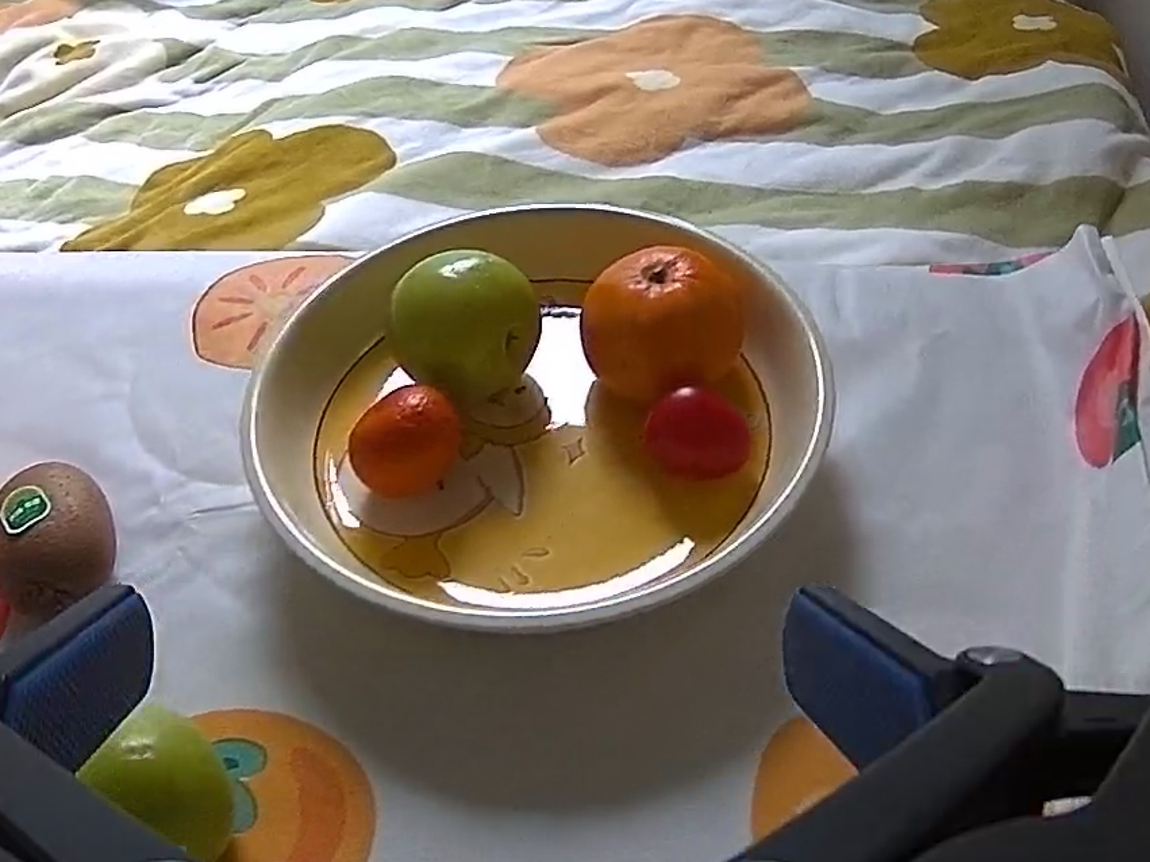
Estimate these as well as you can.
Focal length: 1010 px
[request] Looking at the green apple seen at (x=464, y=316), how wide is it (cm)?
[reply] 5.3 cm
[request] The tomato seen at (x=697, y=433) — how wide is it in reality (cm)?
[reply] 3.5 cm
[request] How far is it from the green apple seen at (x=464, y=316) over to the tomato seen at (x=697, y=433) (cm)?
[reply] 9.0 cm
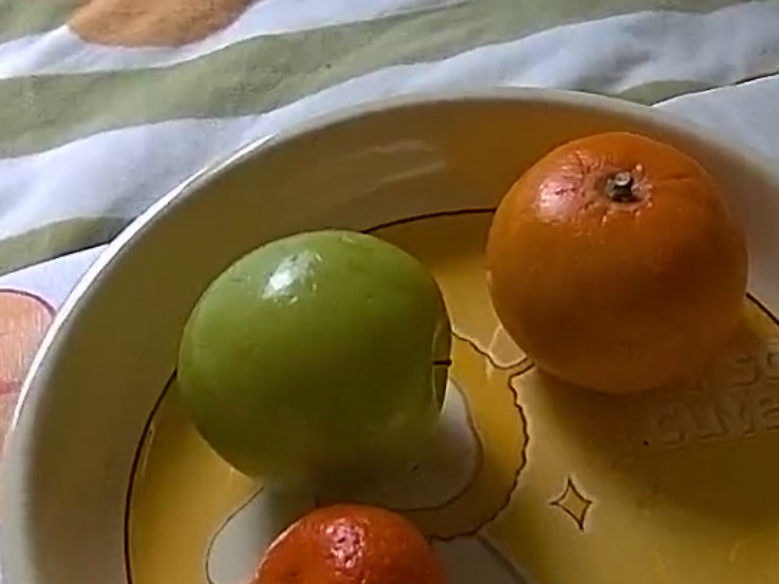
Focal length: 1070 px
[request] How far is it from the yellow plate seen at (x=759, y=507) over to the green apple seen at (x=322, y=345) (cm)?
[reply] 10.2 cm
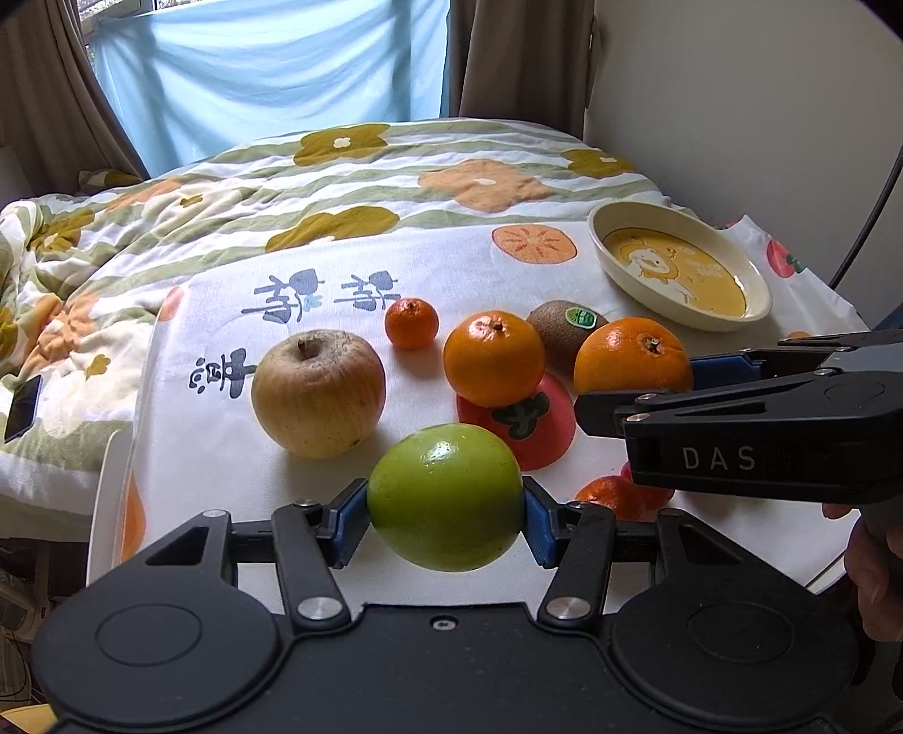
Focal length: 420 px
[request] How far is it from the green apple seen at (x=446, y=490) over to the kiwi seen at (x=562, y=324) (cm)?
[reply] 17.9 cm
